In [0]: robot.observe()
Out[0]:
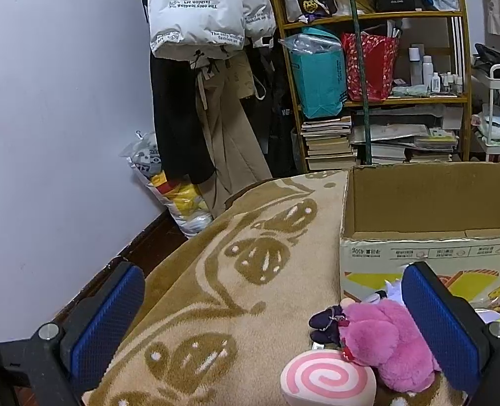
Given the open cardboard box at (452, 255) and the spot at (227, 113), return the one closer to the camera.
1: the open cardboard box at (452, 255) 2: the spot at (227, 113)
1
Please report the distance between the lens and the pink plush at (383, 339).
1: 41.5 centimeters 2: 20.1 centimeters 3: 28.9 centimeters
2
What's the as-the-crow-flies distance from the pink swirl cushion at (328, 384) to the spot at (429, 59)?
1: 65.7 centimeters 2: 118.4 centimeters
2
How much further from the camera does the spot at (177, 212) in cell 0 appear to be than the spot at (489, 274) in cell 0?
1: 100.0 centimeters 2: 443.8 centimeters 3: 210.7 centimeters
1
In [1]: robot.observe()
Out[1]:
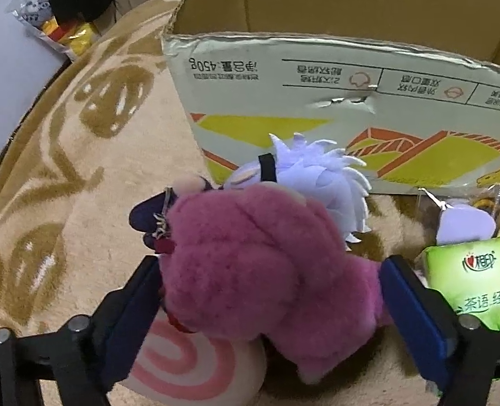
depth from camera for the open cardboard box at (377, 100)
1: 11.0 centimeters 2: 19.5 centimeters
1
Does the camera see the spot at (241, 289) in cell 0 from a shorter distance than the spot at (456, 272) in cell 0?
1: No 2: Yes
1
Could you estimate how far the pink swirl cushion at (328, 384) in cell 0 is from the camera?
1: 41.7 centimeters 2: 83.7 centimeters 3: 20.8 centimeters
3
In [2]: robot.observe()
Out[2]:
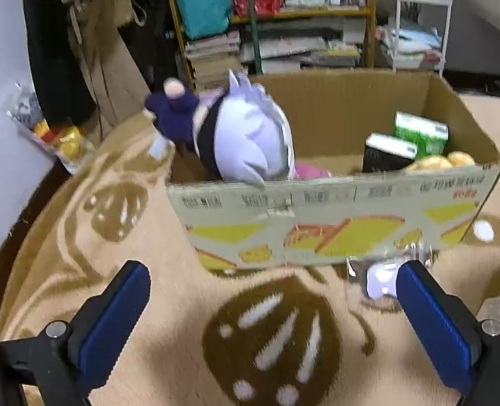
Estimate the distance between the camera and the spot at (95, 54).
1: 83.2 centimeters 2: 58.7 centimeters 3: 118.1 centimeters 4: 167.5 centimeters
1
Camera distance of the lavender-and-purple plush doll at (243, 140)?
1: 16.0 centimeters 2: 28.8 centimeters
1
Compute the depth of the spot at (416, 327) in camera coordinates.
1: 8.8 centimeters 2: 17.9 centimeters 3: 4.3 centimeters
1
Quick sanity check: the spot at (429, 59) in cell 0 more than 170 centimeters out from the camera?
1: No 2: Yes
1
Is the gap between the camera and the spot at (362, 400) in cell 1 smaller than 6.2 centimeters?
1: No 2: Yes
1
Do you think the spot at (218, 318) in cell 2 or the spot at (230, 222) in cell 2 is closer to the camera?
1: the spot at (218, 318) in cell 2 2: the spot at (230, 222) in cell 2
2
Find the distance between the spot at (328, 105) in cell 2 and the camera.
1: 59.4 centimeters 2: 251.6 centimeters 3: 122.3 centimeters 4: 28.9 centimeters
4
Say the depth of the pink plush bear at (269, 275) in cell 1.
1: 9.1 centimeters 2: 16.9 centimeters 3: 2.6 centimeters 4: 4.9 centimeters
1
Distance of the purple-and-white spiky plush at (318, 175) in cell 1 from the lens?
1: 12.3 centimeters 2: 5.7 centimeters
1
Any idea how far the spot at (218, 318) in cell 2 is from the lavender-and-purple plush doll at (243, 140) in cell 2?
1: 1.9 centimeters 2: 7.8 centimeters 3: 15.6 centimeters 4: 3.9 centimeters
3
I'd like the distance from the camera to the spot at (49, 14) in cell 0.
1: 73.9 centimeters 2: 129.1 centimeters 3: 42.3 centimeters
1
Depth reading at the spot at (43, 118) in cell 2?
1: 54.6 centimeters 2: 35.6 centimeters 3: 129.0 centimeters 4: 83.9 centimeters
4
